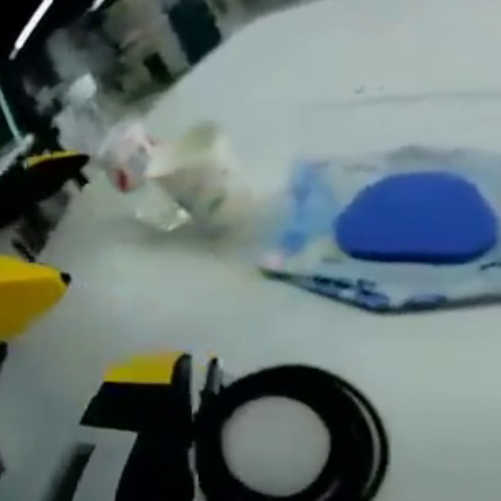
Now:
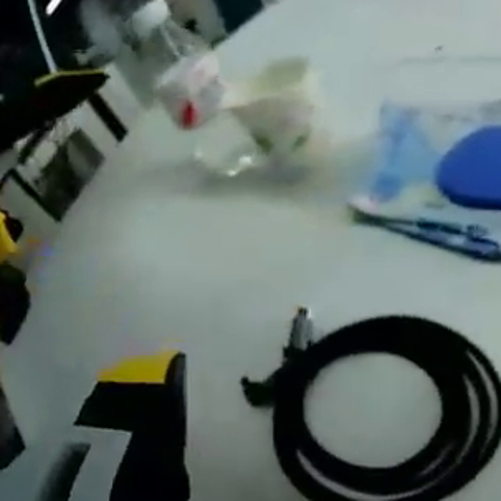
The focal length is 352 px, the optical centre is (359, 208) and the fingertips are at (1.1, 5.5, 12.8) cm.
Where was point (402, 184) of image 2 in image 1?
[307, 238]
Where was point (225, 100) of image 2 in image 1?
[151, 168]
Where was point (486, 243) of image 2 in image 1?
[376, 296]
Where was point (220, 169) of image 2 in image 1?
[159, 224]
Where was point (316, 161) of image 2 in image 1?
[235, 218]
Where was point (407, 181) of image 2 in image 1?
[312, 235]
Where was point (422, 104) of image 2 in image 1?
[330, 157]
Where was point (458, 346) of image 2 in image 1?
[344, 391]
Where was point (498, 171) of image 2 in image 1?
[393, 222]
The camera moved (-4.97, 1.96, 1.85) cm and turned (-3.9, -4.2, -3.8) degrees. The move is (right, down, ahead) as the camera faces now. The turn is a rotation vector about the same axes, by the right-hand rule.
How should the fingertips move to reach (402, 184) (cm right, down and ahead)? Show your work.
Same point in image 1: (307, 238)
Lens distortion: small
Corrected for the turn = (307, 238) rotated by (3.9, 4.2, 3.8) degrees = (332, 211)
Shift in x = 332 - 402 = -70 px
Pixels from centre = 332 - 359 = -27 px
Depth = (focal length * move right - pixels from centre * move ahead) / shift = (352 * (-4.97) - (-27) * 1.85) / (-70) = (-1749.44 - (-49.95)) / (-70) = -1699.49 / (-70) = 24.3 cm
Right of the camera = (x - centre x) * depth / focal length = (402 - 359) * 24.3 / 352 = 3.0 cm
Down from the camera = (y - centre y) * depth / focal length = (184 - 208) * 24.3 / 352 = -1.7 cm
Offset = (right, down, depth) - fingertips = (3.0, -1.7, 24.3) - (1.1, 5.5, 12.8) = (1.9, -7.2, 11.5) cm
If I closed now, would that point be between the fingertips? no
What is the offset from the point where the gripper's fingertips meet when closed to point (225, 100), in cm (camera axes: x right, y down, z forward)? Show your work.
Same point in image 1: (151, 168)
Lens distortion: too large to triangulate
Depth by eye: about 24.7 cm
Right of the camera: about -10.3 cm
Down from the camera: about -8.3 cm
Offset = (right, down, depth) - fingertips = (-10.3, -8.3, 24.7) - (1.1, 5.5, 12.8) = (-11.4, -13.8, 11.9) cm
If I closed now, would that point be between the fingertips? no
